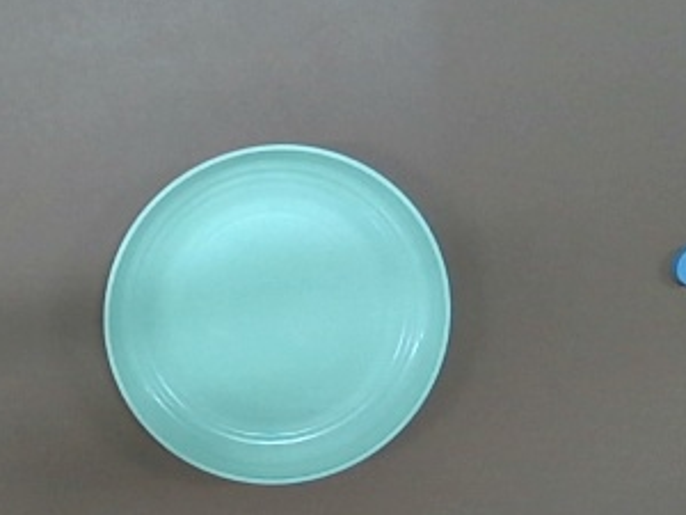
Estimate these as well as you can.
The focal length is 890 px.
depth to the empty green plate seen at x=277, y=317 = 52.6 centimeters
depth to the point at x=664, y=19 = 54.9 centimeters
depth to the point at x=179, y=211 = 49.7 centimeters
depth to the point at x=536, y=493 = 58.0 centimeters
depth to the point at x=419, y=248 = 52.3 centimeters
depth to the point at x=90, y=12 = 48.4 centimeters
